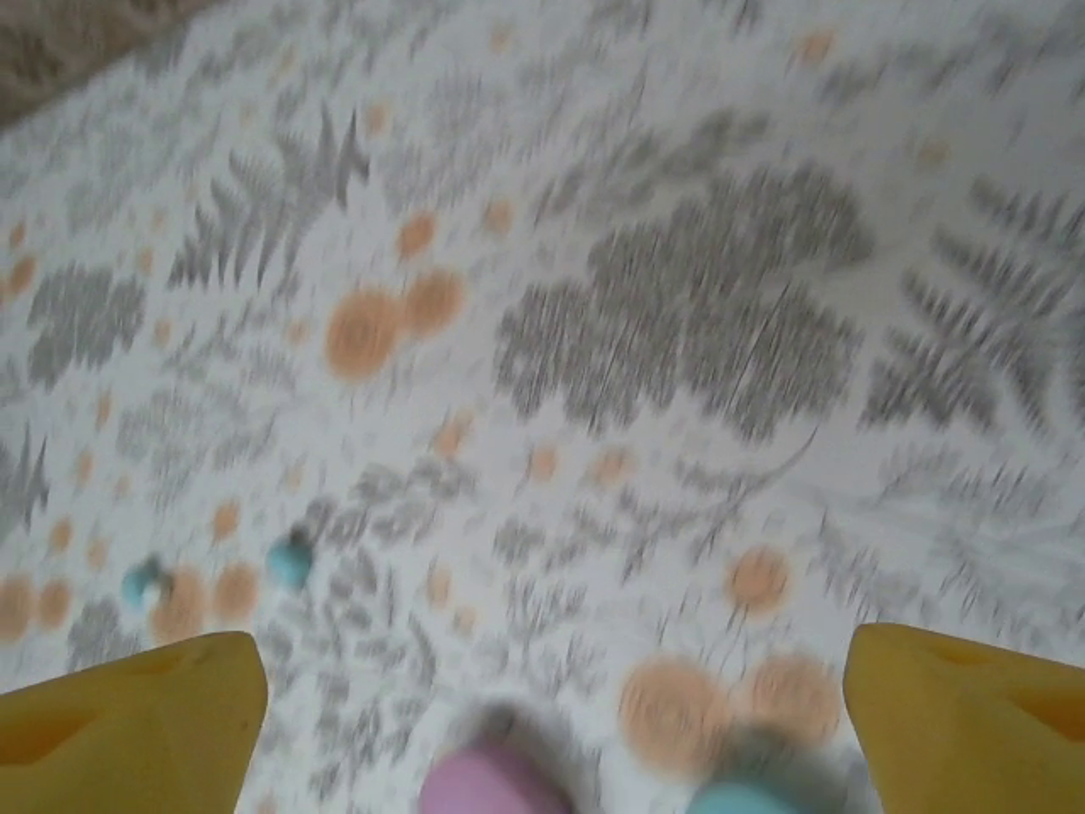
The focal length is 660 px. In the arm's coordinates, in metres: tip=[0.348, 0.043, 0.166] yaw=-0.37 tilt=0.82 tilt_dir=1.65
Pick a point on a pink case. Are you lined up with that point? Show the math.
Pink case: pixel (494, 784)
Going straight down, the gripper lands at: (739, 620)
Error right in the picture ≈ -0.084 m
Error up in the picture ≈ -0.053 m
Picture right, in the arm's axes = (cos(yaw), sin(yaw)) = (cos(-0.37), sin(-0.37)) = (0.932, -0.362)
Picture up, in the arm's axes = (-sin(yaw), cos(yaw)) = (0.362, 0.932)
Move = error right × picture right + error up × picture up = -0.084 × (0.932, -0.362) + (-0.053) × (0.362, 0.932) = (-0.097, -0.019) m
Goal = tip + move = (0.348, 0.043) + (-0.097, -0.019) = (0.251, 0.024) m
Length of the move = √((-0.097)² + (-0.019)²) = 0.099 m
Lined up (within 0.02 m)? 0.099 ≥ 0.02, so no
